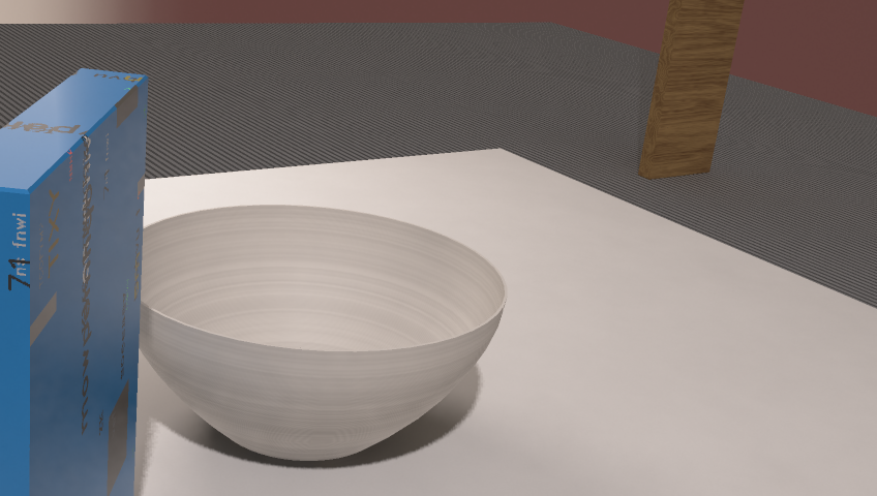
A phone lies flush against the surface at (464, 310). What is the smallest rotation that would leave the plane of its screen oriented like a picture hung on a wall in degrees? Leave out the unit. 26
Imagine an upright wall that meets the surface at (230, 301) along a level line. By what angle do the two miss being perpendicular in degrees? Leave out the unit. 53
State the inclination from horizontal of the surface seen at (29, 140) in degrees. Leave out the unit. 0
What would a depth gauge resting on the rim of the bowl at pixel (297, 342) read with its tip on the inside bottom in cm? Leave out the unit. 7.1
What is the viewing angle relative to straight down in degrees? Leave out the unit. 70
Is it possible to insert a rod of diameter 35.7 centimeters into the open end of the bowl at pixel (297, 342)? nope
